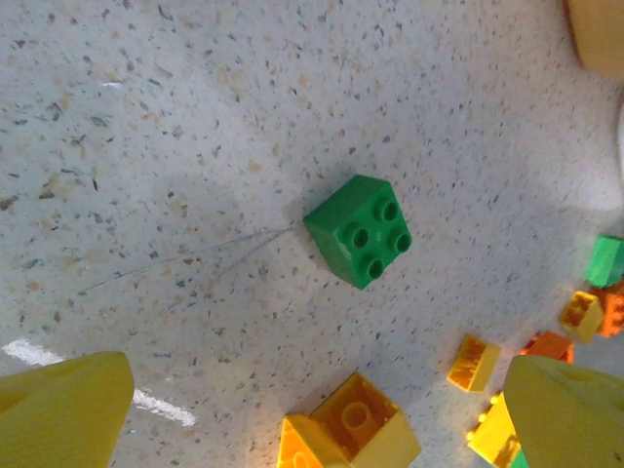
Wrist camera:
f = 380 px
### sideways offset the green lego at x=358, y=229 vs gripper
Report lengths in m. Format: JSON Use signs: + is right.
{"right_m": 0.014}

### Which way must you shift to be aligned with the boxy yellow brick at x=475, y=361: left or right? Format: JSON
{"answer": "right"}

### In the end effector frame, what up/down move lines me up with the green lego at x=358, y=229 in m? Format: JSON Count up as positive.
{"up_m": 0.013}

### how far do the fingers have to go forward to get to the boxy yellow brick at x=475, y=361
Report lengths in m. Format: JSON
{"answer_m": 0.105}

